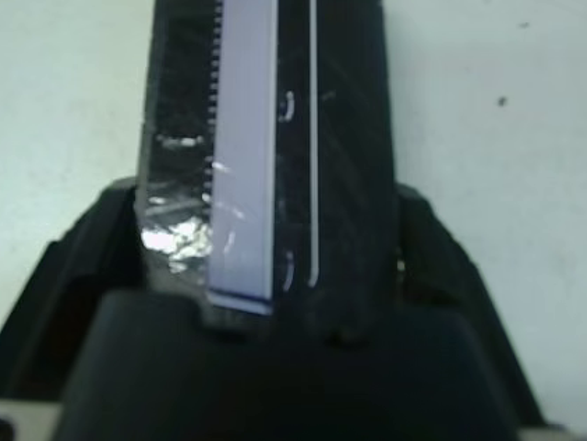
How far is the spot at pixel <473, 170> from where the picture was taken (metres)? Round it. approx. 0.12 m
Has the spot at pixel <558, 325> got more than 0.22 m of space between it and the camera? no
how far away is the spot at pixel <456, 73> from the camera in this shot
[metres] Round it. approx. 0.12 m
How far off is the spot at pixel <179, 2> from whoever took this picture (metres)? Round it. approx. 0.09 m
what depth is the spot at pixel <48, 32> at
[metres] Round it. approx. 0.10 m
